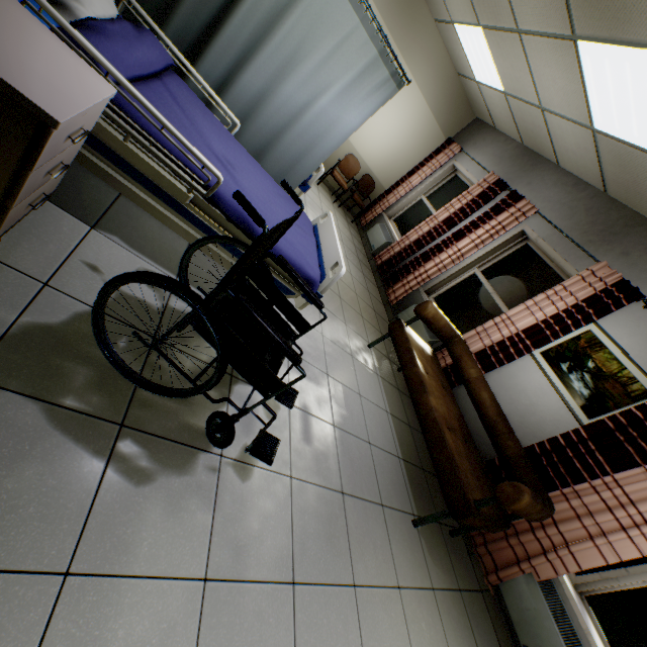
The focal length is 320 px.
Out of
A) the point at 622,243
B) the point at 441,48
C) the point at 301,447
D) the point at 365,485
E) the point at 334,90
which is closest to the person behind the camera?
the point at 301,447

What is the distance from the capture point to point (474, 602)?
9.27 ft

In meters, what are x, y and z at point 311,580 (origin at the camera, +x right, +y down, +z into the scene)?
(-0.06, 1.33, 1.67)

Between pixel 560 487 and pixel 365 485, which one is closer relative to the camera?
pixel 365 485

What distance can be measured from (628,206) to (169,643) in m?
5.59

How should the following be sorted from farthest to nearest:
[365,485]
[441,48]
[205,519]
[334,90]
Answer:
[441,48] > [334,90] > [365,485] > [205,519]

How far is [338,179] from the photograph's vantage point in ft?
22.1

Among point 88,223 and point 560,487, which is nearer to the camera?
point 88,223

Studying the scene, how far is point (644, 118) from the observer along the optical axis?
9.30ft

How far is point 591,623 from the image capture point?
259 cm

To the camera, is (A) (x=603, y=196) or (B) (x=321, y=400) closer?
(B) (x=321, y=400)

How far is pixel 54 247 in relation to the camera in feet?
5.06

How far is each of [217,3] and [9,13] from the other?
188 cm

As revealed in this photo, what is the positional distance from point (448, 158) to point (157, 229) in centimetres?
638

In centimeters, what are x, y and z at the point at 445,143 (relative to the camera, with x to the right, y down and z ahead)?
(259, -384, 689)

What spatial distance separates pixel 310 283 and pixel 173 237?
3.35ft

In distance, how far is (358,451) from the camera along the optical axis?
2656mm

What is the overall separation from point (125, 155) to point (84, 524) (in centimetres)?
157

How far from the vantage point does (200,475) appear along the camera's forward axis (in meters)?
1.51

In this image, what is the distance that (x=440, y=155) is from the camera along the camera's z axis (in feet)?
22.4

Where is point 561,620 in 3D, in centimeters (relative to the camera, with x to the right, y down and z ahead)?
(189, 236, 257)

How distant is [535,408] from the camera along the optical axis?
348 centimetres

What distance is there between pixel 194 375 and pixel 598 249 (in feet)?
15.3
